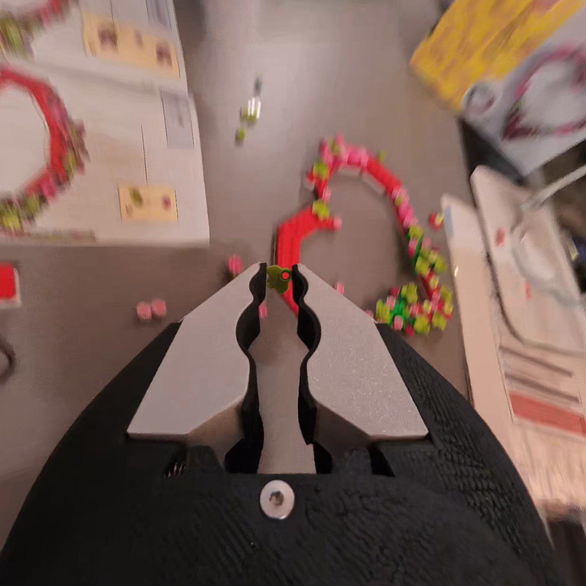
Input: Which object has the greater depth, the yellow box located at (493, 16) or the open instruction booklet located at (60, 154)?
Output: the yellow box
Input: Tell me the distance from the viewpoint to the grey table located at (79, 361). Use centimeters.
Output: 14.1 cm
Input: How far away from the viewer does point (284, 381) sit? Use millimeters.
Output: 186 mm
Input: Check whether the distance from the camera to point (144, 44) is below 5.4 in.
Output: no
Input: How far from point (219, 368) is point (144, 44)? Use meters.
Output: 0.264 m
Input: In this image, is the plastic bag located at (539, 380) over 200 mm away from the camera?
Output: yes
